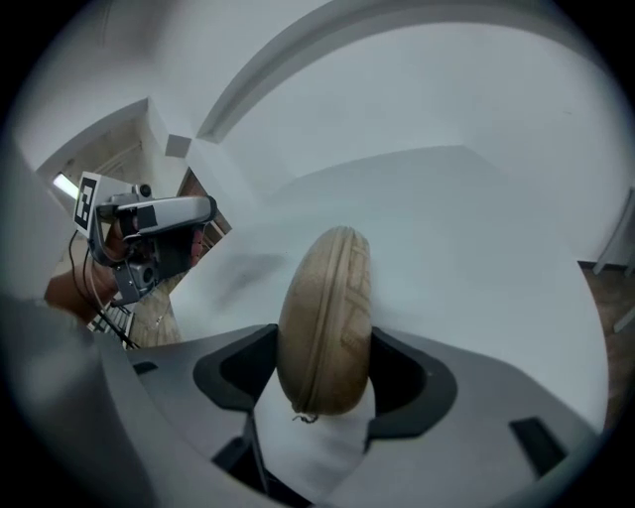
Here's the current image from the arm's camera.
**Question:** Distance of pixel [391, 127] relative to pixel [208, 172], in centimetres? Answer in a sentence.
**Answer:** The real-world distance between pixel [208, 172] and pixel [391, 127] is approximately 145.4 centimetres.

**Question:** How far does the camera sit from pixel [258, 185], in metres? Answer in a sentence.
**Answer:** The range from the camera to pixel [258, 185] is 1.225 metres.

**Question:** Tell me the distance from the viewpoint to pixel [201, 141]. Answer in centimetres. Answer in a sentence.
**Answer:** Measured from the camera, pixel [201, 141] is 90.4 centimetres away.

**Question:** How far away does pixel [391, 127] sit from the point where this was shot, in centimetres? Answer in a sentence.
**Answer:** From the viewpoint of this photo, pixel [391, 127] is 55.6 centimetres away.

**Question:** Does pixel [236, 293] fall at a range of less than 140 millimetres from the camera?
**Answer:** no

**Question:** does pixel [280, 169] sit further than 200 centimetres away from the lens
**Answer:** no

